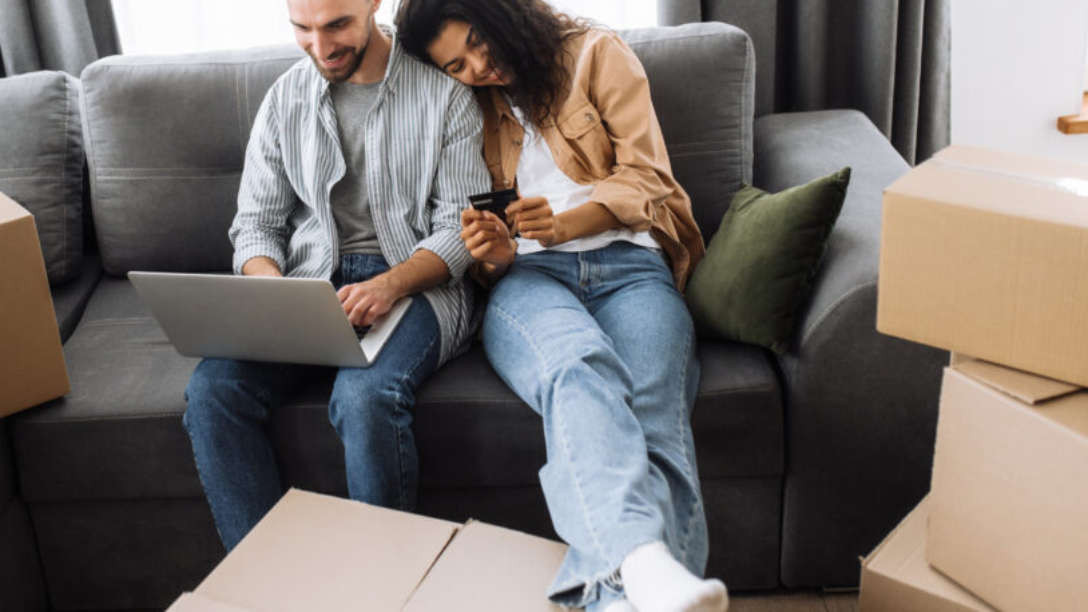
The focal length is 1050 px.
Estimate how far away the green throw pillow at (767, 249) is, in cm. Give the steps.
Opposite edges: (846, 166), (772, 352)
Real span ≈ 31.4 cm
Apparent span = √((846 - 772)² + (352 - 166)²) = 200 px
Depth = focal length × real span / apparent span = 1050 × 31.4 / 200 = 164.8 cm
